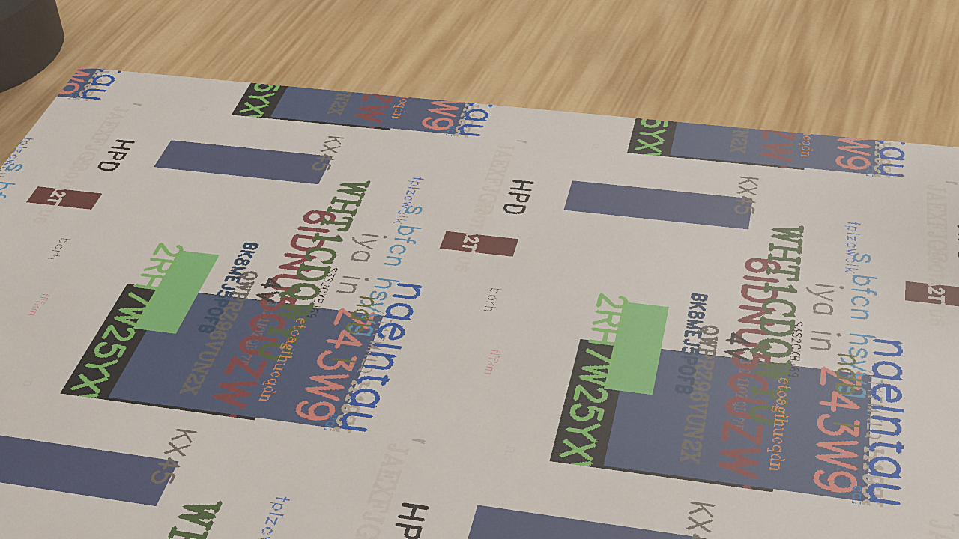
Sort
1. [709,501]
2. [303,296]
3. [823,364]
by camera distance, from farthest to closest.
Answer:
[303,296]
[823,364]
[709,501]

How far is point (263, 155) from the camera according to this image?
0.336 m

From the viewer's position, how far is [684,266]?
0.300 metres

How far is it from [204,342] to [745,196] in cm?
11.9

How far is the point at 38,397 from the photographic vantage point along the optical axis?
27.9 cm

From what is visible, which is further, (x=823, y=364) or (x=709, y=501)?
(x=823, y=364)

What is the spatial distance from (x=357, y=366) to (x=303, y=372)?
0.010 m

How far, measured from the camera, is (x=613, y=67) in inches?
14.81

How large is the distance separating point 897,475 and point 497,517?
0.070 metres

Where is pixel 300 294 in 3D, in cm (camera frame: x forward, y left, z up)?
(29.9, 3.6, -0.5)

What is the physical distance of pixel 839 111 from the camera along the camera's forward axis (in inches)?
14.06

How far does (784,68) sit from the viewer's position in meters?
0.373

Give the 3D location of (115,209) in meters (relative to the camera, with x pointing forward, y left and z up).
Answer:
(0.323, 0.080, 0.013)

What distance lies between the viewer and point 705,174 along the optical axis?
1.062 feet

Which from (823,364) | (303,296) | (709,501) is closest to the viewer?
(709,501)

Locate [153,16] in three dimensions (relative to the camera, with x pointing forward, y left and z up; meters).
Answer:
(0.405, 0.090, 0.070)

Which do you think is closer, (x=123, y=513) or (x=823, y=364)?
(x=123, y=513)

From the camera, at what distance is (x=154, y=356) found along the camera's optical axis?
286mm

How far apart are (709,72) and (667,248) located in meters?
0.084

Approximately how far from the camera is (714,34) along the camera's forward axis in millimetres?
386

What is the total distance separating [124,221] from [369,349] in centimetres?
7.0

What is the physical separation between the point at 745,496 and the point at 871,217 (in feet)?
0.276
